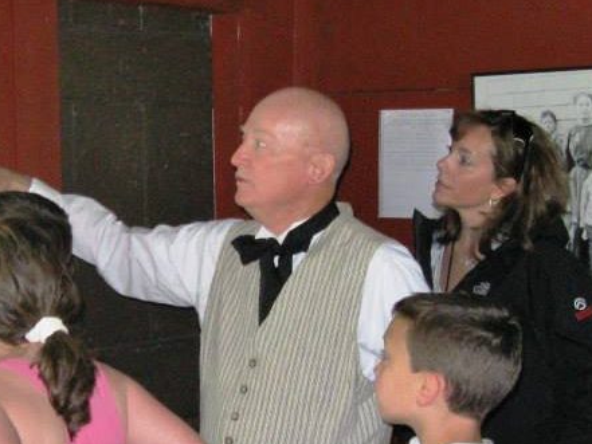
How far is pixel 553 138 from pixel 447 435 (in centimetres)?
169

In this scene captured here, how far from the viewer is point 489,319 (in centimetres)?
223

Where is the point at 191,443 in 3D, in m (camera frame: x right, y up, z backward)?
(-0.17, -0.36, -2.23)

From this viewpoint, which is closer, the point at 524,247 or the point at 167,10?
the point at 524,247

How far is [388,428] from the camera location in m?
2.81

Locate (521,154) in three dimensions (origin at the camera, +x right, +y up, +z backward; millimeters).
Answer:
(515, 152, -3195)

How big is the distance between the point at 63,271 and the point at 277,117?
0.97 m

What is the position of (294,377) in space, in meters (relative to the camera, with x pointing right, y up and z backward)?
(0.00, -0.31, -2.73)

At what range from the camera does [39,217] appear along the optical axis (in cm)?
251

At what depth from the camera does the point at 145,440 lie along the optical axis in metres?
2.20

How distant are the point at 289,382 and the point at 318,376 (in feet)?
0.20

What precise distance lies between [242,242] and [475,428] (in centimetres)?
84

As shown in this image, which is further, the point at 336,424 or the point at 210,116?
the point at 210,116

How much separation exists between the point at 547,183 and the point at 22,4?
4.21 ft

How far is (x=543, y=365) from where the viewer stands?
308cm

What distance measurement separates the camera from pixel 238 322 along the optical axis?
9.30 ft

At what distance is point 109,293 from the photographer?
3.55 meters

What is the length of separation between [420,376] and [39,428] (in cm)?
62

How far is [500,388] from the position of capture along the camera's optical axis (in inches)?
86.2

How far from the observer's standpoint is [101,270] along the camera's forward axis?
3.15 meters

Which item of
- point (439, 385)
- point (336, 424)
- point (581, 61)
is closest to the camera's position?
point (439, 385)

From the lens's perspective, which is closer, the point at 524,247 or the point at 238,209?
the point at 524,247

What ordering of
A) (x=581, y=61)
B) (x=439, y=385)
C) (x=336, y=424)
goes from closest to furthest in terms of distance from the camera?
1. (x=439, y=385)
2. (x=336, y=424)
3. (x=581, y=61)
